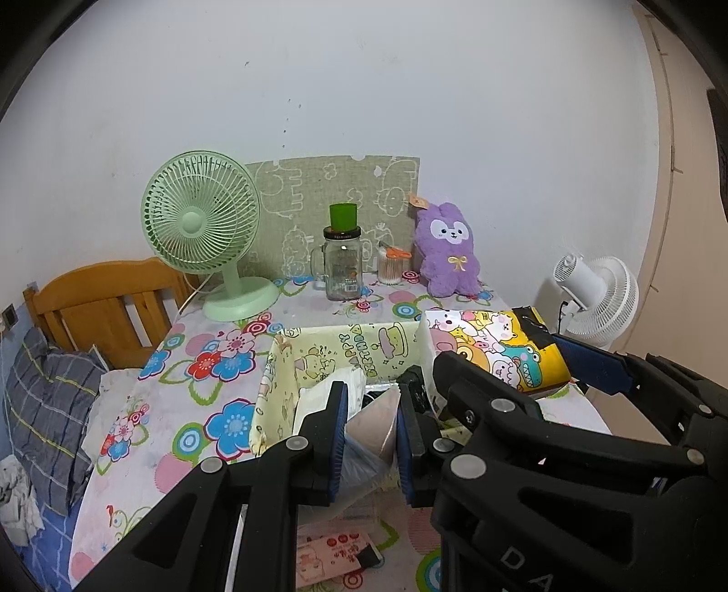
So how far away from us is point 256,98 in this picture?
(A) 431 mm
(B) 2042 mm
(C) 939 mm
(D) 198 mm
A
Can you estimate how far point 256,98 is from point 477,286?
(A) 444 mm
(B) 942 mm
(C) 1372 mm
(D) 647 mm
D
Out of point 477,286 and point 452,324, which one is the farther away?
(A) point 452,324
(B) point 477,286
B
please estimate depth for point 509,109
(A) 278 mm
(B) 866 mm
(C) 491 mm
C
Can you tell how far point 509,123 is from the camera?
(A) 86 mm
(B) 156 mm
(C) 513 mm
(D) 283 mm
C
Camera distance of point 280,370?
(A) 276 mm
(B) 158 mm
A
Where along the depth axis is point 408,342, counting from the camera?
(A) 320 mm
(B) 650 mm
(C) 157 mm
A
